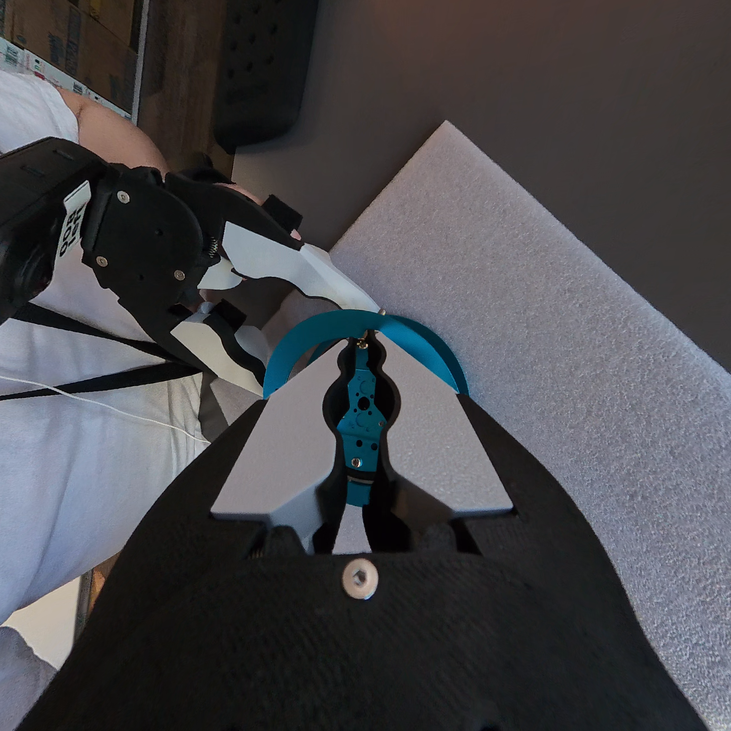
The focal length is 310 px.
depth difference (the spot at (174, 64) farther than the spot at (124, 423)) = 147 centimetres
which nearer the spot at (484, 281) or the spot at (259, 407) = the spot at (259, 407)
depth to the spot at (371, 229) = 21 centimetres
